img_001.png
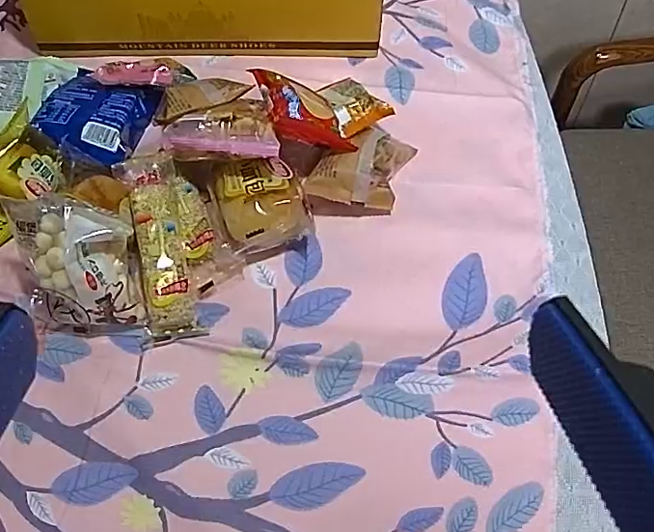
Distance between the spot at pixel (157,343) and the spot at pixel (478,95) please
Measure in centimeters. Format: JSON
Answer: {"result_cm": 32.5}
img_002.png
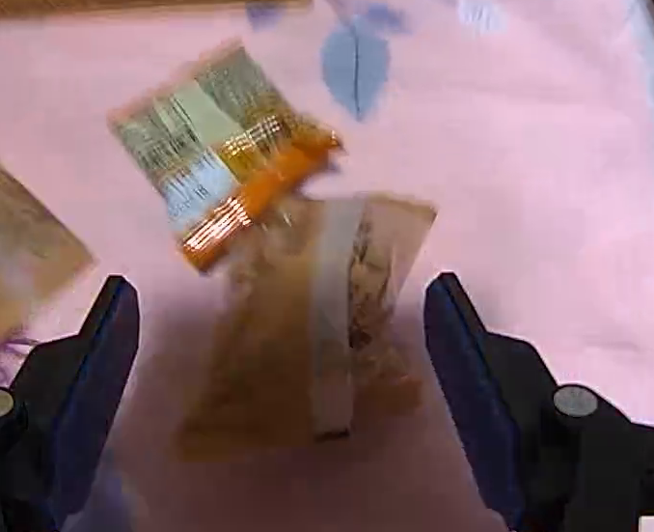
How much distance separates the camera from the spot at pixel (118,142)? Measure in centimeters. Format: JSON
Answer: {"result_cm": 20.7}
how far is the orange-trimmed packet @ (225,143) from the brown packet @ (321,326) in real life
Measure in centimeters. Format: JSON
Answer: {"result_cm": 6.0}
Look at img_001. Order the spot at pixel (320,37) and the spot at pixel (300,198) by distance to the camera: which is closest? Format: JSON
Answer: {"result": "spot at pixel (300,198)"}
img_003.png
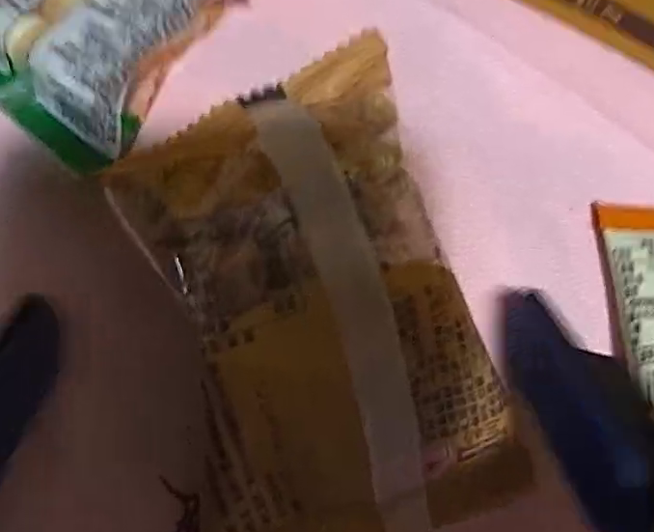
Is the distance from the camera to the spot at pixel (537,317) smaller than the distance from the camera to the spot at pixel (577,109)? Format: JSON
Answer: {"result": true}
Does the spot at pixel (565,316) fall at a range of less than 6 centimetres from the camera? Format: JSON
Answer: {"result": false}
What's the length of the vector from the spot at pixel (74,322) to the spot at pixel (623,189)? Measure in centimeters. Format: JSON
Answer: {"result_cm": 12.9}
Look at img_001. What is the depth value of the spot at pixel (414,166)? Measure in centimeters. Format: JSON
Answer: {"result_cm": 44.7}
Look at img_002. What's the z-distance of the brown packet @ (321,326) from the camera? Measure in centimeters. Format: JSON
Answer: {"result_cm": 17.0}
